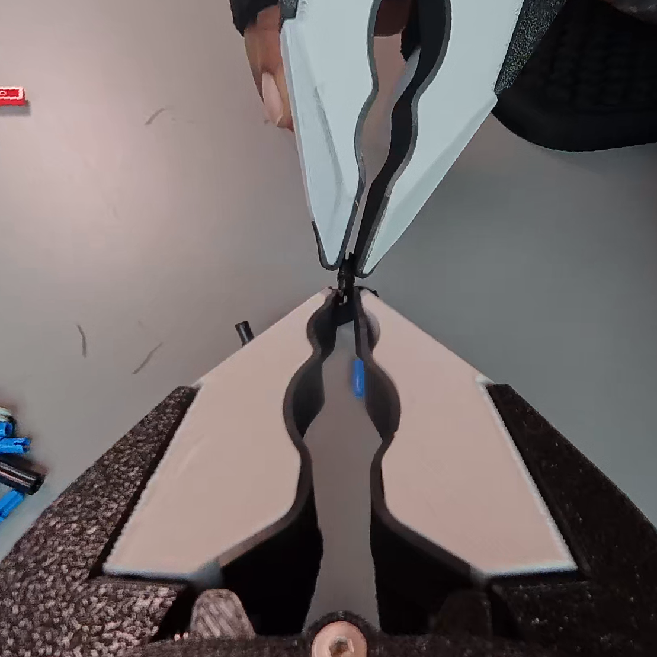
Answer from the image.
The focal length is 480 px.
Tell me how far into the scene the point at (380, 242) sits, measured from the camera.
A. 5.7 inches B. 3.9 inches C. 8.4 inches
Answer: A.
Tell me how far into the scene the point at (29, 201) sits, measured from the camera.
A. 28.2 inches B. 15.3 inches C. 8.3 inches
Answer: C.
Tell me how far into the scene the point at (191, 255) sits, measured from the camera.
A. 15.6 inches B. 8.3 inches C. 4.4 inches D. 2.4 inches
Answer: B.
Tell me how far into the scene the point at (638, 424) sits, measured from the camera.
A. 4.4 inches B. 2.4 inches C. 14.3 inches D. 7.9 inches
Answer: D.
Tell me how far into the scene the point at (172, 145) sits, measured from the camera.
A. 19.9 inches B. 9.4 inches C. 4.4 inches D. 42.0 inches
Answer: B.
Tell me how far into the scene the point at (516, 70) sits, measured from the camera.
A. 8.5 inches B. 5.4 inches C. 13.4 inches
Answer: B.
